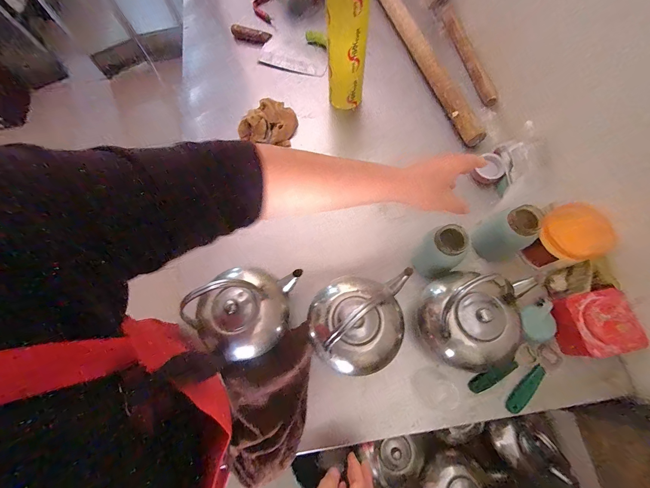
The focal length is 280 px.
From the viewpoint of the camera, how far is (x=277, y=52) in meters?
0.753

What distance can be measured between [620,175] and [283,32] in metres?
0.838

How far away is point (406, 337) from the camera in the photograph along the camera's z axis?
1.686 feet

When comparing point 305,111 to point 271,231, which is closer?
point 271,231

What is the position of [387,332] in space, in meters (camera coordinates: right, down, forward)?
(0.101, 0.144, 0.451)

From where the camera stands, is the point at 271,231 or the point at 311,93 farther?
the point at 311,93

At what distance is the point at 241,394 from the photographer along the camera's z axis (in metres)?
0.442

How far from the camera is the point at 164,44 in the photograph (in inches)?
59.48

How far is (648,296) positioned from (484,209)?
282mm

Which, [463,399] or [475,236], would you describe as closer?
[463,399]

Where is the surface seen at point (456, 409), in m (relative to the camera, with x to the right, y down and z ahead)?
(0.220, 0.277, 0.465)

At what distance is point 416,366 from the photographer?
19.76 inches

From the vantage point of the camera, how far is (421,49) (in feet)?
2.240

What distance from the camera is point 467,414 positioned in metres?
0.464

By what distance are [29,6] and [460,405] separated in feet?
8.016

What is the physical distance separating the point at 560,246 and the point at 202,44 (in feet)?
3.217

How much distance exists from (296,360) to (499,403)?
0.345 meters

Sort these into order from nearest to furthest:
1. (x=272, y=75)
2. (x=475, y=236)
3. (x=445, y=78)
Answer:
(x=475, y=236) < (x=445, y=78) < (x=272, y=75)

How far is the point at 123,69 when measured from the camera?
5.034ft

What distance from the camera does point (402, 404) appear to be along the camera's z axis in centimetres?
49.0

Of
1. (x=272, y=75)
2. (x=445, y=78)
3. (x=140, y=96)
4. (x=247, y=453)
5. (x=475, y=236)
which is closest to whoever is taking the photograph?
(x=247, y=453)

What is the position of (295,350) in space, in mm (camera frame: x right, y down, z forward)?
(-51, 182, 476)

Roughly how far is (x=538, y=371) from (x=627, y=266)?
0.793ft
